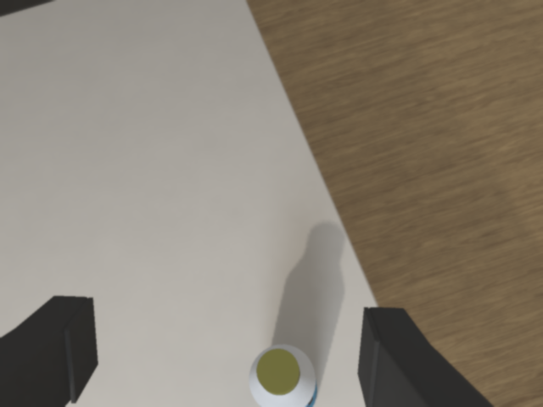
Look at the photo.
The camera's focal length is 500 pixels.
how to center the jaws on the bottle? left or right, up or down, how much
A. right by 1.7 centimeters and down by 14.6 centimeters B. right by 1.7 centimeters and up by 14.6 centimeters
A
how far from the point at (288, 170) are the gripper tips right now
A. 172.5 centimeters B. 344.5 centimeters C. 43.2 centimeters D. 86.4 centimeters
C
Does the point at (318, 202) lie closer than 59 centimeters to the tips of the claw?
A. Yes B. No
A
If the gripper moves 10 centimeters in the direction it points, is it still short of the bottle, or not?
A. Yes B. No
A
